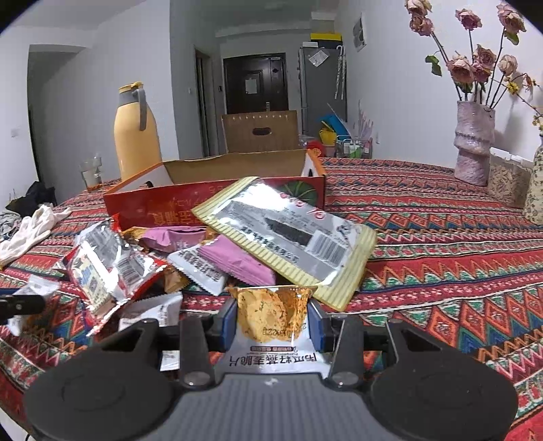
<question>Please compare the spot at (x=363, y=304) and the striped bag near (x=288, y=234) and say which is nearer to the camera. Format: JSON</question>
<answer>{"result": "spot at (x=363, y=304)"}</answer>
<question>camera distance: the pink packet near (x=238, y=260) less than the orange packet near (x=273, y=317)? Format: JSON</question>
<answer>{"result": false}</answer>
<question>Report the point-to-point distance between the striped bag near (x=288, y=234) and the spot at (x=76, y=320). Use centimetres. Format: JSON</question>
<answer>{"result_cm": 23.0}</answer>
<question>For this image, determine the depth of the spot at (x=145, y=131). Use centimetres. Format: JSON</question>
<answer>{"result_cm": 60.6}</answer>
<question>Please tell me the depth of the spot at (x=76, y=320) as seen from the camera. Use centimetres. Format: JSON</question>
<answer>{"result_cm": 18.7}</answer>
